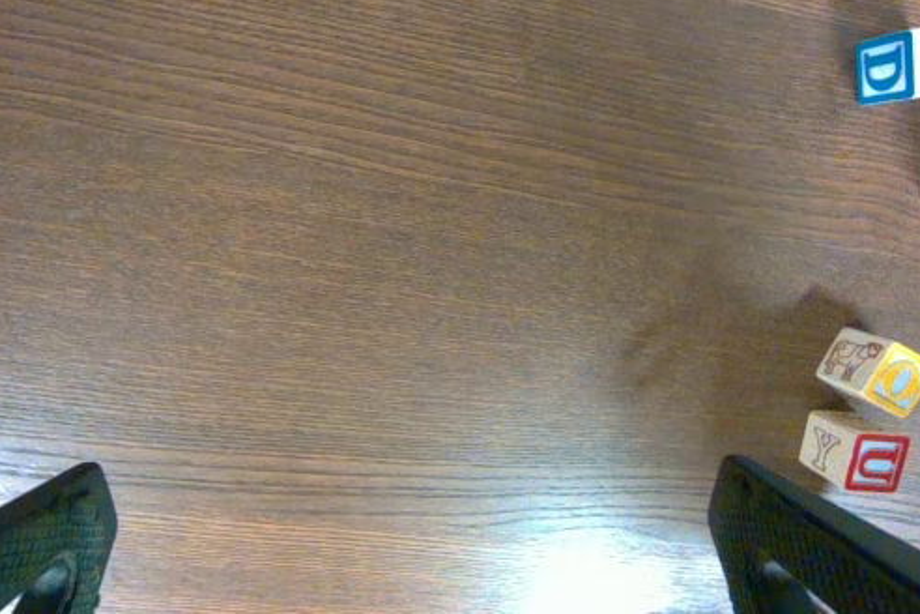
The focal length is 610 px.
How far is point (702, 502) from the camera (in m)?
0.325
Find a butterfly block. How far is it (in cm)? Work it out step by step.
Pixel: (874, 369)
Edge pixels: (862, 400), (891, 341)
Size in pixels = √((891 - 862)² + (400 - 341)²) = 66 px
Actual size ≈ 3.1 cm
Distance from the camera = focal length × actual size / size in pixels = 610 × 3.1 / 66 = 28.7 cm
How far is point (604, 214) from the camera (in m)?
0.293
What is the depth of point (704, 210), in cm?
29.9
